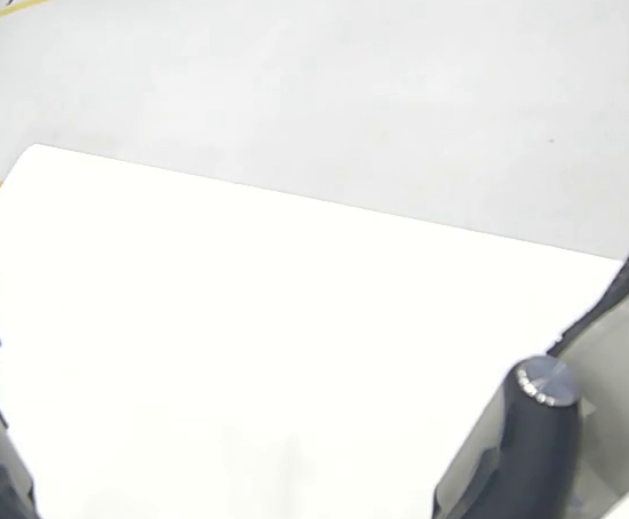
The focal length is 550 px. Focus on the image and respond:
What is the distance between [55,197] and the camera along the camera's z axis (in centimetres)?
65.7

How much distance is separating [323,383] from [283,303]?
0.071 m

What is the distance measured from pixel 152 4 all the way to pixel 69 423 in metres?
2.335

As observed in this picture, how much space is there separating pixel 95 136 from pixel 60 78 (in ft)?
2.451

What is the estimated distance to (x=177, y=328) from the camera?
44.7cm

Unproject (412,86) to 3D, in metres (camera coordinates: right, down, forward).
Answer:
(0.231, -0.422, 1.317)

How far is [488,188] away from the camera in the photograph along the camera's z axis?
108.2 cm

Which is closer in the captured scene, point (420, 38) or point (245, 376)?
point (245, 376)

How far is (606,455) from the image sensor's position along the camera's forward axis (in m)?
0.080

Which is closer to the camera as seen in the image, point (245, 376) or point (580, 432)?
point (580, 432)

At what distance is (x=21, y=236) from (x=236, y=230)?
36.6cm

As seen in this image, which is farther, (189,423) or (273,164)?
(273,164)

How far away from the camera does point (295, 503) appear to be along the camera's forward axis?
332mm

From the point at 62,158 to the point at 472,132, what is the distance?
0.830m

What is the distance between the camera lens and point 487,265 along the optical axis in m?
0.329

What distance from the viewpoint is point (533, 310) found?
0.306 m

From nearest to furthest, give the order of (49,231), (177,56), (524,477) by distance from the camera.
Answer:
1. (524,477)
2. (49,231)
3. (177,56)

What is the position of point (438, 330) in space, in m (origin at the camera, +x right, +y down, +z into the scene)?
(0.070, 0.041, 0.330)

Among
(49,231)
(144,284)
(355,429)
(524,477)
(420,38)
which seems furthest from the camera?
(420,38)

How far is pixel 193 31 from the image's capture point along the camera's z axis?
2.015 meters

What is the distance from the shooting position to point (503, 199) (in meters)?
1.054

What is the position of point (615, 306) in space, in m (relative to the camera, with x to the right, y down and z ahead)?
(0.045, 0.007, 0.085)

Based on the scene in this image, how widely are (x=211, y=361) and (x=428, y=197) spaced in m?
0.821
